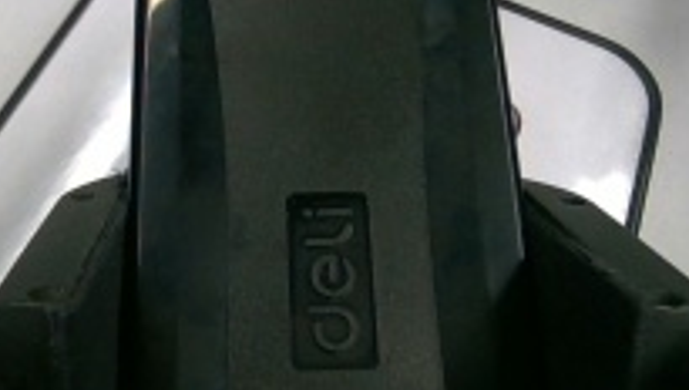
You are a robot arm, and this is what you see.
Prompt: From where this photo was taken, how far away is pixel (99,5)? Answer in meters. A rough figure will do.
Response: ~0.20 meters

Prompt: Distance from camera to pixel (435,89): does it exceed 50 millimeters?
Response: Yes

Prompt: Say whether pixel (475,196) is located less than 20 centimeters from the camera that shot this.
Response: Yes

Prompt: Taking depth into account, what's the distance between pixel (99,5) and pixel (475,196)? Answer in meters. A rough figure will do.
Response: ~0.16 meters

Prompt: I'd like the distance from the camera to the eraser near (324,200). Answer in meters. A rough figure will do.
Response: ~0.08 meters

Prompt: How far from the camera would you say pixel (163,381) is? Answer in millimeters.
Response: ~75 millimeters

